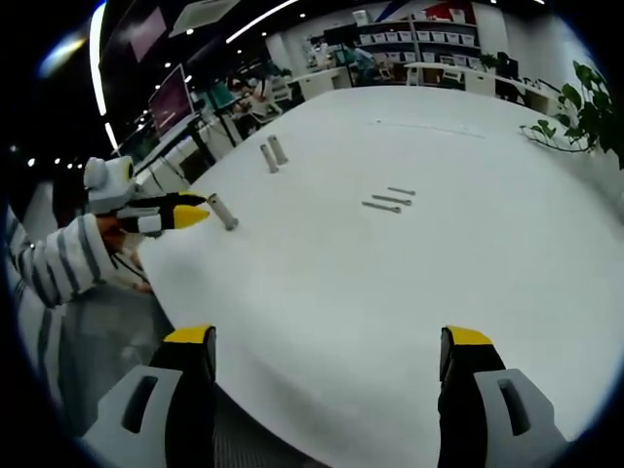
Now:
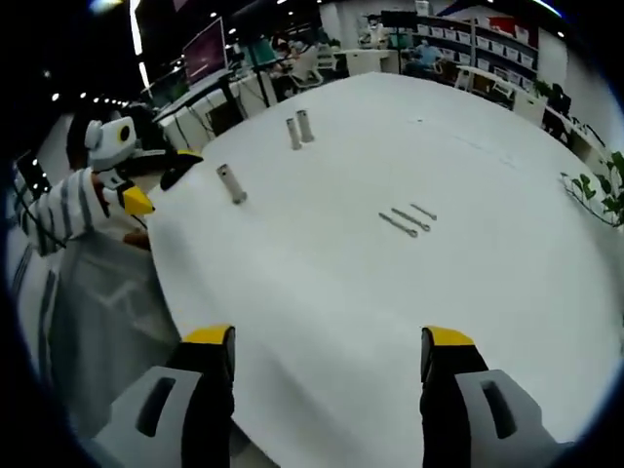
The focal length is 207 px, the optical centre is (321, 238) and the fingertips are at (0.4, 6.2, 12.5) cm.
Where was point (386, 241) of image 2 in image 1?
[374, 223]
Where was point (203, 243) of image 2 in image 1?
[204, 269]
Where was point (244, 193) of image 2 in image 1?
[235, 219]
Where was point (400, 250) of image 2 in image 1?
[387, 229]
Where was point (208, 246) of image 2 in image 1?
[209, 271]
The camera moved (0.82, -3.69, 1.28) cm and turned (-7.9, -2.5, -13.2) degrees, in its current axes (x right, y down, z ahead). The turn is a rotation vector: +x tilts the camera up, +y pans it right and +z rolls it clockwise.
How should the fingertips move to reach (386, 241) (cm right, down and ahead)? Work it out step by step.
Match in image 1: (374, 223)
Lens distortion: small
Without the rotation = (374, 223) rotated by (7.9, 2.5, 13.2) degrees = (390, 208)
Disparity in y = 208 - 241 = -33 px
Pixels from centre = 208 - 238 = -30 px
Depth = (focal length × move down - pixels from centre × move ahead) / disparity = (207 × (-3.69) - (-30) × 1.28) / (-33) = (-763.83 - (-38.4)) / (-33) = -725.43 / (-33) = 22.0 cm
Right of the camera ≈ 7.1 cm
Down from the camera ≈ 0.4 cm
Offset = (right, down, depth) - fingertips = (7.1, 0.4, 22.0) - (0.4, 6.2, 12.5) = (6.7, -5.8, 9.5) cm
If I closed now, would that point be between the fingertips? no
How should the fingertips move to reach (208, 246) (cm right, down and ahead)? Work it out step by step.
Match in image 1: (209, 271)
Lens distortion: large, but it has little effect on this depth
Without the rotation = (209, 271) rotated by (7.9, 2.5, 13.2) degrees = (220, 217)
Disparity in y = 217 - 246 = -29 px
Pixels from centre = 217 - 238 = -21 px
Depth = (focal length × move down - pixels from centre × move ahead) / disparity = (207 × (-3.69) - (-21) × 1.28) / (-29) = (-763.83 - (-26.88)) / (-29) = -736.95 / (-29) = 25.4 cm
Right of the camera ≈ -15.6 cm
Down from the camera ≈ 1.0 cm
Offset = (right, down, depth) - fingertips = (-15.6, 1.0, 25.4) - (0.4, 6.2, 12.5) = (-16.0, -5.2, 12.9) cm
If I closed now, would that point be between the fingertips? no
